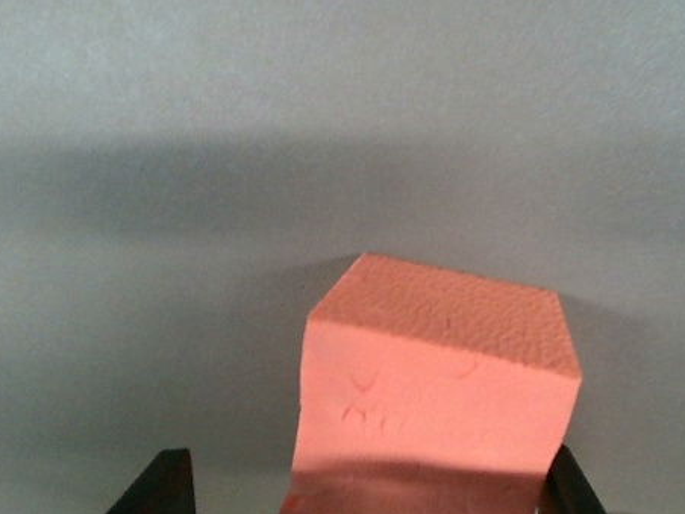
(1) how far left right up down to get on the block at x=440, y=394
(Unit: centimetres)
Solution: Right 1.8 cm; up 3.0 cm
